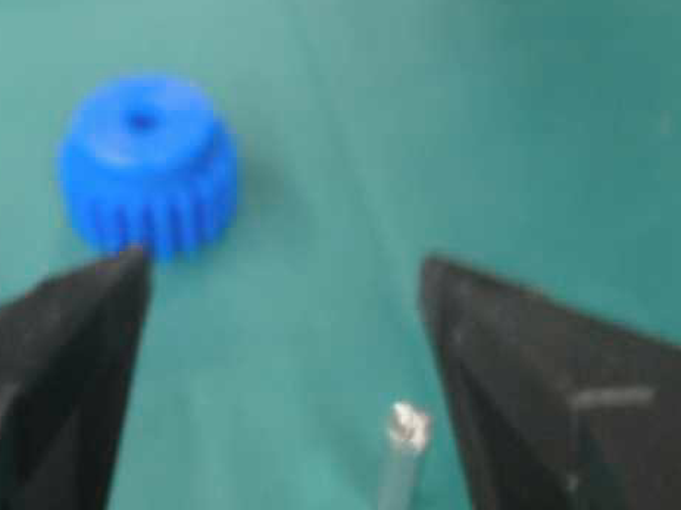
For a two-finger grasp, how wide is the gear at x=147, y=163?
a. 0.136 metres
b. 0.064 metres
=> b
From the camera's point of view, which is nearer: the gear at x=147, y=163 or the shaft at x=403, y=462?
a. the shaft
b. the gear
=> a
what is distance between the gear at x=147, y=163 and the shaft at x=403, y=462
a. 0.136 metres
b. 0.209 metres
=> a
